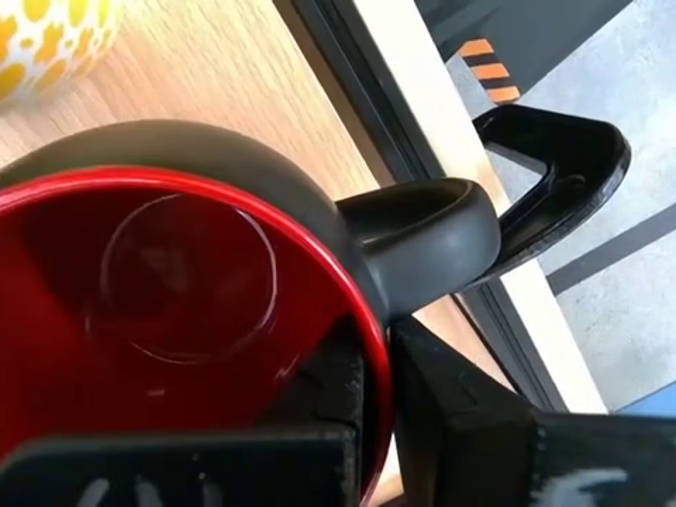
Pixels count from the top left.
Let me know the depth of pixel x=397, y=52.
A) 188 mm
B) 103 mm
C) 342 mm
A
What is the true 3D distance from pixel x=397, y=52 to pixel x=528, y=320?
A) 147 mm
B) 274 mm
C) 79 mm
A
Give me the depth of pixel x=145, y=399.
A) 133 mm
B) 46 mm
C) 78 mm
A
I want the depth gap: how far behind pixel x=314, y=354 is pixel x=528, y=320?
A) 156 mm
B) 1615 mm
C) 742 mm
D) 341 mm
A
Pixel x=172, y=85 and pixel x=583, y=175: which one is nearer to the camera?
A) pixel x=583, y=175
B) pixel x=172, y=85
B
Let me know the depth of pixel x=444, y=124.
A) 204 mm
B) 289 mm
C) 580 mm
D) 410 mm
A
Pixel x=145, y=399 is how far from pixel x=444, y=124?
A) 341 mm
B) 161 mm
B
